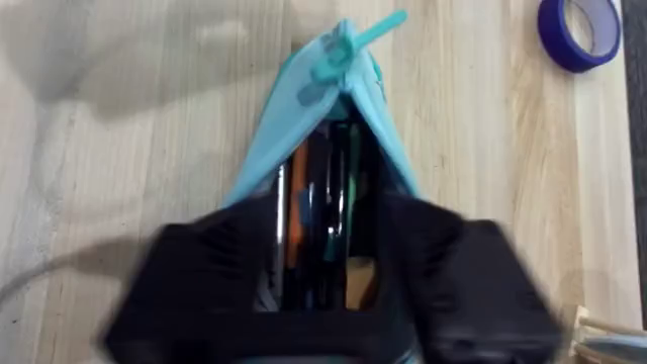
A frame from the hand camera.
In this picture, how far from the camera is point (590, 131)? 40.4cm
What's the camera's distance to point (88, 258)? 23.0cm
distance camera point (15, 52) 23.0cm
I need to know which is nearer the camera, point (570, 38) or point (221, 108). point (221, 108)
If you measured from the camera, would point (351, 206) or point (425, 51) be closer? point (351, 206)
